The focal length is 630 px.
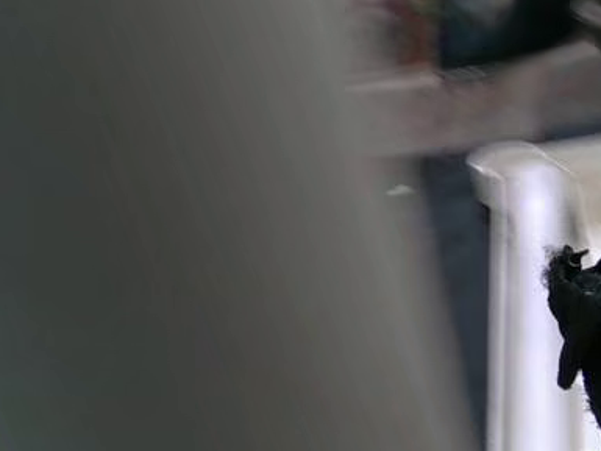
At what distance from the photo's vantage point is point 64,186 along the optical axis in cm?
5.1

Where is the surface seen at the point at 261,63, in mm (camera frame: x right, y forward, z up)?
(-3, 58, 15)

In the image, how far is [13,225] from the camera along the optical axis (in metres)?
0.051

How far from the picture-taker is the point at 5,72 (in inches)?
1.97

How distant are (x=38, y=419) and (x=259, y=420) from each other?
19mm

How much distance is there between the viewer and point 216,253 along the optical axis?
5.4 cm

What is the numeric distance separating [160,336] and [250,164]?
0.054 feet

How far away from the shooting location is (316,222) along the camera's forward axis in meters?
0.059

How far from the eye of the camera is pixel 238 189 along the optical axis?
5.4 cm

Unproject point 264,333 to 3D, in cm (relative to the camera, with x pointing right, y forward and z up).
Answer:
(-0.3, 5.5, -0.9)

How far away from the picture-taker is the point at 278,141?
0.056 metres

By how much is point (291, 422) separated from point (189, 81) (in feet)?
0.102

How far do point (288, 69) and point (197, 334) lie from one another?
2.6 centimetres

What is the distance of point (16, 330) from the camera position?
5.3cm

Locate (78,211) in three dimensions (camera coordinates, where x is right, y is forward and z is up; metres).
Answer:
(-0.018, 0.051, 0.001)

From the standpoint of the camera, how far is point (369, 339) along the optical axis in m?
0.061
